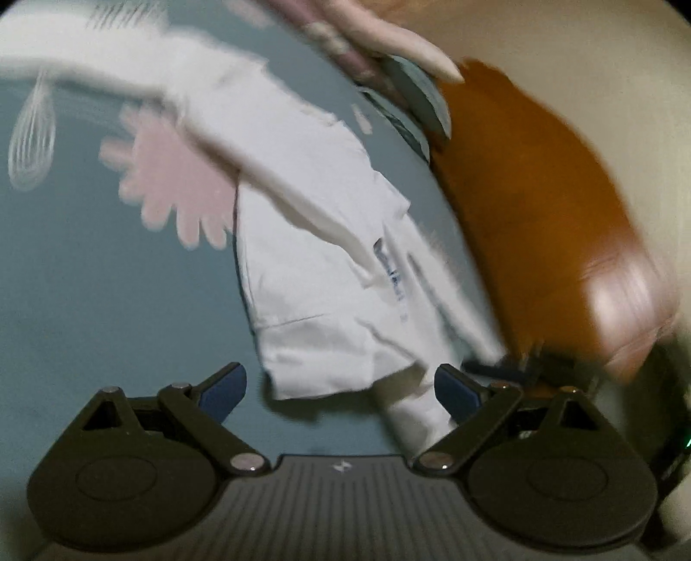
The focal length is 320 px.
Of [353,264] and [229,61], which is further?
[229,61]

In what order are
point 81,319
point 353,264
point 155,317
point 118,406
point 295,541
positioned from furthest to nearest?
point 353,264 > point 155,317 > point 81,319 > point 118,406 > point 295,541

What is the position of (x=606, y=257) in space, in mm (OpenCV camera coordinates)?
(816, -102, 743)

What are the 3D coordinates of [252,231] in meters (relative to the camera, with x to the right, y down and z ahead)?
(-0.066, -0.044, 0.228)

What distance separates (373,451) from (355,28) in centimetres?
106.7

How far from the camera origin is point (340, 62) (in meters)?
0.847

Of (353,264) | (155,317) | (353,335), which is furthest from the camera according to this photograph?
(353,264)

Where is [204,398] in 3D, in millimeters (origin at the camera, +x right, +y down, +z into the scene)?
(-46, 36, 97)

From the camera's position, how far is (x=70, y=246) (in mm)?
117

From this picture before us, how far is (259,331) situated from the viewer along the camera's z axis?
7.75 inches

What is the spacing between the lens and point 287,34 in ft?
1.989

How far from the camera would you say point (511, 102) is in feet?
3.710

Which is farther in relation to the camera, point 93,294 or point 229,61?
point 229,61

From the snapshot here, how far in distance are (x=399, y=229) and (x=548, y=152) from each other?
3.066 feet

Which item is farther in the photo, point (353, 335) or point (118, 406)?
point (353, 335)

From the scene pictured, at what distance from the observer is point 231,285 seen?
198 mm

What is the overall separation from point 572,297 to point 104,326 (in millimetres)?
1002

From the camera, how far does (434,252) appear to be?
2.161 feet

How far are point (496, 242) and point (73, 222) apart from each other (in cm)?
104.4

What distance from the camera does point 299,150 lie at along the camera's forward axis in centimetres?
35.0

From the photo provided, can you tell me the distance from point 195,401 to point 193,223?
0.135m

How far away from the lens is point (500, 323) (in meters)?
0.849

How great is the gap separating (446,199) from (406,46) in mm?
569
